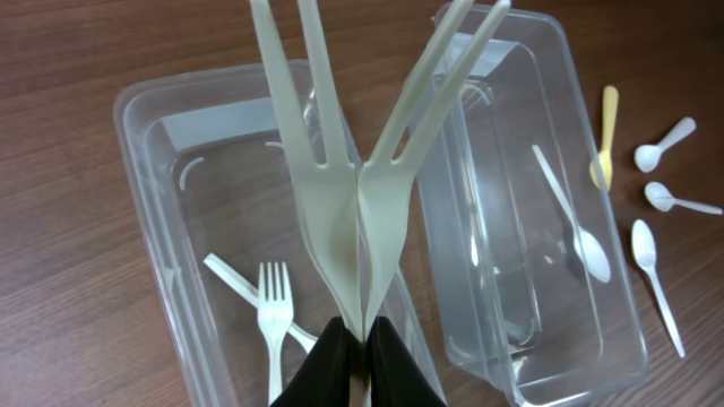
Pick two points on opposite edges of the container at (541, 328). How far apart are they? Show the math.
Physical size ~ 15.5 cm
Edges: (427, 235), (605, 192)
Size in the image = sqrt((605 - 427)**2 + (235 - 192)**2) = 183 px
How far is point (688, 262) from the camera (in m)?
0.453
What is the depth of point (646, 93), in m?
0.499
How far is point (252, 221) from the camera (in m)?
0.310
